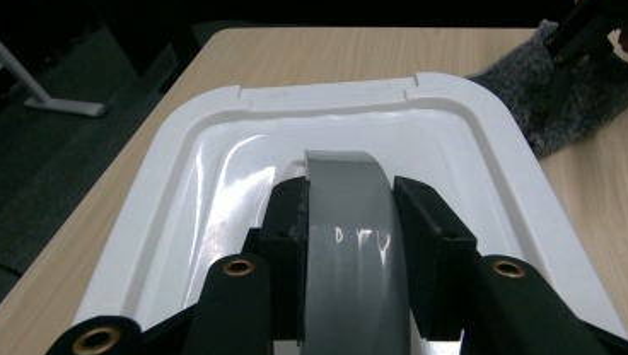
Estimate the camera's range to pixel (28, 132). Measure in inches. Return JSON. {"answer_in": 67.1}
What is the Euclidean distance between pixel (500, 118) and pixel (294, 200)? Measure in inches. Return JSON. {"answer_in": 4.9}
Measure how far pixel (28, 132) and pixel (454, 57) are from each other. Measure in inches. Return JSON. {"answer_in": 76.4}
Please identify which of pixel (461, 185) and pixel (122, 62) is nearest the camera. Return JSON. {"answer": "pixel (461, 185)"}
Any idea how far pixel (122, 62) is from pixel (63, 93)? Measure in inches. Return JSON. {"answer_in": 12.7}
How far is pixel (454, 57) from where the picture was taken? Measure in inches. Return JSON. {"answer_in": 18.8}
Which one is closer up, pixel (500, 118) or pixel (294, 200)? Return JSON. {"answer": "pixel (294, 200)"}
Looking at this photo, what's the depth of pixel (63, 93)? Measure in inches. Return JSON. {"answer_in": 73.7}
